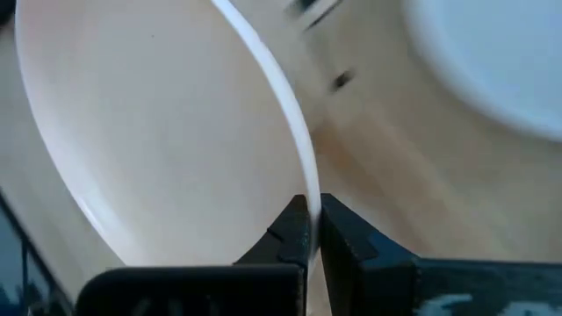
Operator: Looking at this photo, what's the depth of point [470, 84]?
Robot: 311 millimeters.
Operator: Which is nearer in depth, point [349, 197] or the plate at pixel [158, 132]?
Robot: The plate at pixel [158, 132].
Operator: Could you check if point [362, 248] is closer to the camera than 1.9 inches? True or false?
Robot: False.
